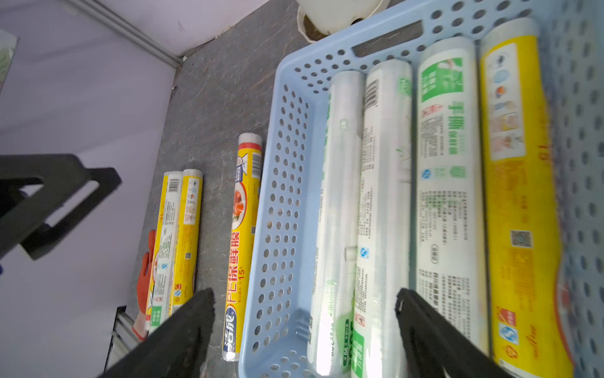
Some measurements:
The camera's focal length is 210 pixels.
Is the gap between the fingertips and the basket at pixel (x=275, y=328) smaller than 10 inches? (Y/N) Y.
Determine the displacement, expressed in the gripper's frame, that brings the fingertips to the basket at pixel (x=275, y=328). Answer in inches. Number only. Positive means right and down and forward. (-1.3, 6.3, 3.4)
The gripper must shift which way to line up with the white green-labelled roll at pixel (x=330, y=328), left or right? right
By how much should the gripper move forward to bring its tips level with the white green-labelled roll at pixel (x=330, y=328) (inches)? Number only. 2.4
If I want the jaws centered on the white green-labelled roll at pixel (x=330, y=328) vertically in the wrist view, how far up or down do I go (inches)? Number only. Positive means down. 4.6
